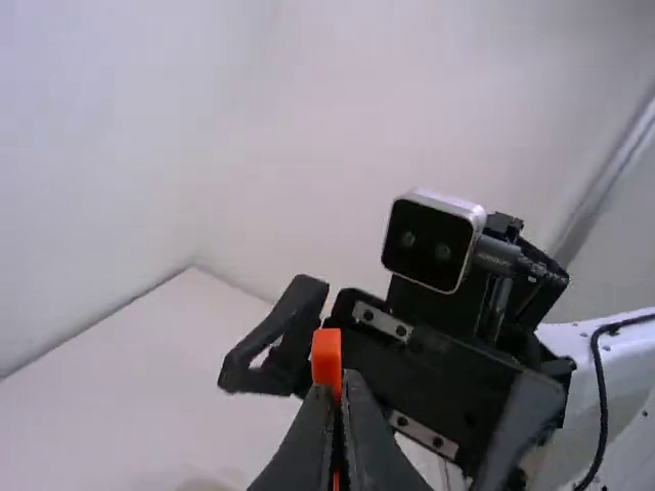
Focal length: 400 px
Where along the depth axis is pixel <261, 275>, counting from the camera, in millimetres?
Estimated at 1038 millimetres.
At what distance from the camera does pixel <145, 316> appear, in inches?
30.5 inches.
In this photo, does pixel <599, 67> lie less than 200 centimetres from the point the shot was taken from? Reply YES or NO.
YES.
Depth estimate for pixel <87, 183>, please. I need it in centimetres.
The depth is 54.0 centimetres.
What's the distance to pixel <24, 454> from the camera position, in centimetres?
It's 45.5 centimetres away.
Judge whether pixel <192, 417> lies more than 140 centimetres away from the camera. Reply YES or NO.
NO.
